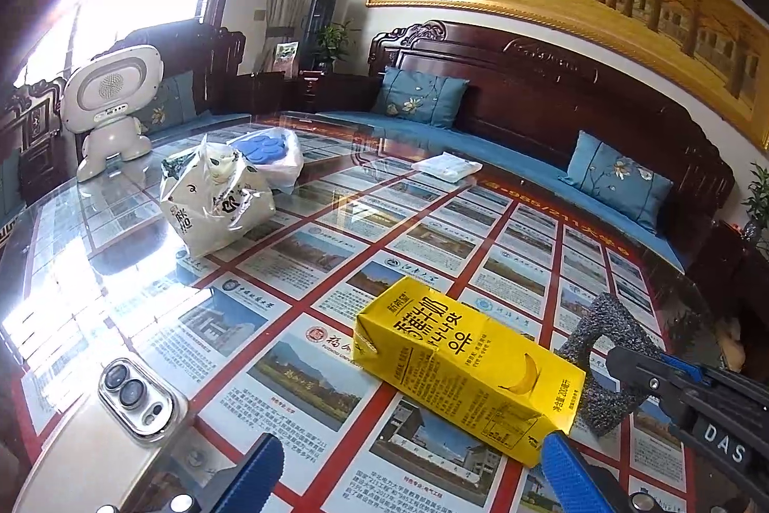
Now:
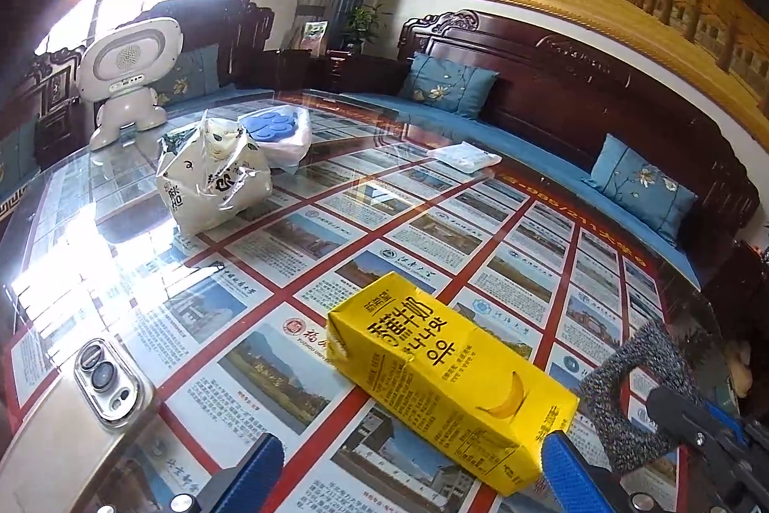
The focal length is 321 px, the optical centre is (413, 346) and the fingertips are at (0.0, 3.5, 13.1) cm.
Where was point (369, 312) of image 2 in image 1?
[392, 312]
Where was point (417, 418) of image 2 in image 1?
[445, 404]
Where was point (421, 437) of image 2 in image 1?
[449, 422]
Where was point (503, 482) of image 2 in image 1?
[528, 453]
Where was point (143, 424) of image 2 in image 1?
[178, 436]
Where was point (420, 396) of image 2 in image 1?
[447, 383]
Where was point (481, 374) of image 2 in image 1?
[498, 358]
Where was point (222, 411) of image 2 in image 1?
[258, 417]
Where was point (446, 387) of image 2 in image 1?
[471, 371]
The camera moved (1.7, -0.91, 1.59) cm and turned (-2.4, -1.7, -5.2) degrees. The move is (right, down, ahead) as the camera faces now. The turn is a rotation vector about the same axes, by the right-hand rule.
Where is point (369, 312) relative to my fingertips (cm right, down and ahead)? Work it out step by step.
Same point in image 1: (392, 312)
Lens distortion: small
Without the rotation = (392, 312) rotated by (2.4, 1.7, 5.2) degrees = (405, 297)
Shift in x = 405 - 369 = 36 px
Pixels from centre = 405 - 413 = -8 px
Depth = (focal length * move right - pixels from centre * move ahead) / shift = (321 * 1.7 - (-8) * 1.59) / 36 = (545.7 - (-12.72)) / 36 = 558.42 / 36 = 15.5 cm
Right of the camera = (x - centre x) * depth / focal length = (369 - 413) * 15.5 / 321 = -2.1 cm
Down from the camera = (y - centre y) * depth / focal length = (312 - 346) * 15.5 / 321 = -1.6 cm
Offset = (right, down, depth) - fingertips = (-2.1, -1.6, 15.5) - (0.0, 3.5, 13.1) = (-2.1, -5.1, 2.4) cm
Is that point where the fingertips would close? no
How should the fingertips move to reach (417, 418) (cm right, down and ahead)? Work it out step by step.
Same point in image 1: (445, 404)
Lens distortion: small
Without the rotation = (445, 404) rotated by (2.4, 1.7, 5.2) degrees = (450, 393)
Shift in x = 450 - 417 = 33 px
Pixels from centre = 450 - 413 = 37 px
Depth = (focal length * move right - pixels from centre * move ahead) / shift = (321 * 1.7 - 37 * 1.59) / 33 = (545.7 - 58.83) / 33 = 486.87 / 33 = 14.8 cm
Right of the camera = (x - centre x) * depth / focal length = (417 - 413) * 14.8 / 321 = 0.2 cm
Down from the camera = (y - centre y) * depth / focal length = (418 - 346) * 14.8 / 321 = 3.3 cm
Offset = (right, down, depth) - fingertips = (0.2, 3.3, 14.8) - (0.0, 3.5, 13.1) = (0.2, -0.2, 1.7) cm
Is that point where the fingertips would close? no
